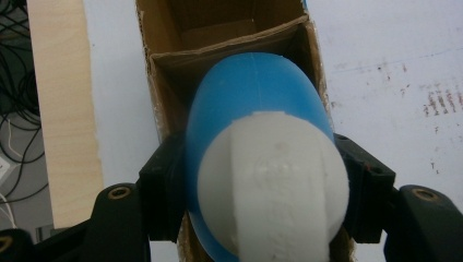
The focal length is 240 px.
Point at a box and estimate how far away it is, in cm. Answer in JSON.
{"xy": [197, 31], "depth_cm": 30.0}
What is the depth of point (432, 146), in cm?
29.4
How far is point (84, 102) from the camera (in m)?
0.32
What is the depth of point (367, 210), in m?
0.07
